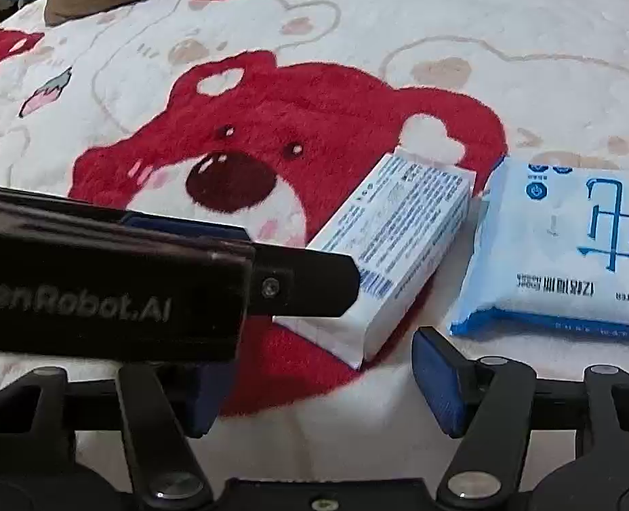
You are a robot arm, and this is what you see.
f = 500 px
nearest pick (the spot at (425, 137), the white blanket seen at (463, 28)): the spot at (425, 137)
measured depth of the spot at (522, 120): 22.9 cm
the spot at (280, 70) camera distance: 31.3 cm
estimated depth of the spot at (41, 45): 52.2 cm
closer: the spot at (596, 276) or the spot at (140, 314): the spot at (140, 314)
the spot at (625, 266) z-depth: 14.6 cm
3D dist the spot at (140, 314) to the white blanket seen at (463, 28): 29.2 cm
